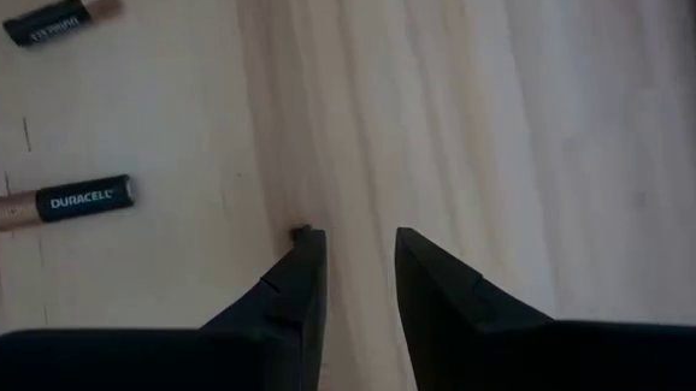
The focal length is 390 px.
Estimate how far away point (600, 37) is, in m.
0.220
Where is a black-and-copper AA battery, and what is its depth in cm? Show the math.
Pixel: (49, 205)
Endpoints: (57, 186), (63, 220)
Apparent size = √((63 − 57)² + (220 − 186)²) = 35 px
Real size ≈ 1.3 cm
Depth = focal length × real size ÷ apparent size = 390 × 1.3 ÷ 35 = 14.5 cm
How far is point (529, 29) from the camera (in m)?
0.210
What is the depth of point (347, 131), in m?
0.186
